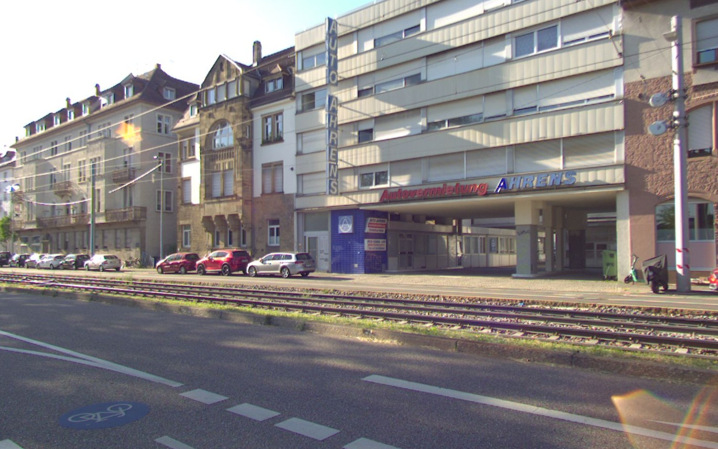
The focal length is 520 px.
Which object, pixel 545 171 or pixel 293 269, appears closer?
pixel 545 171

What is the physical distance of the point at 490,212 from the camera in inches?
1374

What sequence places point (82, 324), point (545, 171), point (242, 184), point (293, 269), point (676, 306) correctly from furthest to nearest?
point (242, 184), point (293, 269), point (545, 171), point (676, 306), point (82, 324)

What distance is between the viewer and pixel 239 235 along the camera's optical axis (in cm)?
3887

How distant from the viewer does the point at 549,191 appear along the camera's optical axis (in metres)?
25.3

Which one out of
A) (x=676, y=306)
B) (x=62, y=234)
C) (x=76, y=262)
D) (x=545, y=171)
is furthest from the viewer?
(x=62, y=234)

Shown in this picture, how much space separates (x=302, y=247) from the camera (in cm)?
3517

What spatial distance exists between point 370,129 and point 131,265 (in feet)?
92.4

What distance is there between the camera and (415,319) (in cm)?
1181

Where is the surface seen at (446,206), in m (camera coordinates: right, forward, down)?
(4.91, 30.51, -0.96)

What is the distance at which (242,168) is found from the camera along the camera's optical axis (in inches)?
1476

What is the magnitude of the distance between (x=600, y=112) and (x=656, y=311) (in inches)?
554

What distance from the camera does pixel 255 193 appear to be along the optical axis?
124 ft

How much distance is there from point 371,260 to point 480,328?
22.0 m

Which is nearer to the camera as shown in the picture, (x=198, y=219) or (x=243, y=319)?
(x=243, y=319)

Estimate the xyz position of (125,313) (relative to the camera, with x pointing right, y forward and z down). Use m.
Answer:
(-5.07, 10.88, 1.88)

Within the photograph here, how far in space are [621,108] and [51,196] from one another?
5956 cm

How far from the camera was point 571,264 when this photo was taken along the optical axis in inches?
1399

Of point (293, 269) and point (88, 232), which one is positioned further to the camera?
point (88, 232)

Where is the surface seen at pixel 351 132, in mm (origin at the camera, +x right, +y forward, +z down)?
(-519, 32822, -5585)

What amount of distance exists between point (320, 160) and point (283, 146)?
378 cm

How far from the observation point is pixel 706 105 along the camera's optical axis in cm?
2245

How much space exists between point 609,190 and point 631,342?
53.5 feet
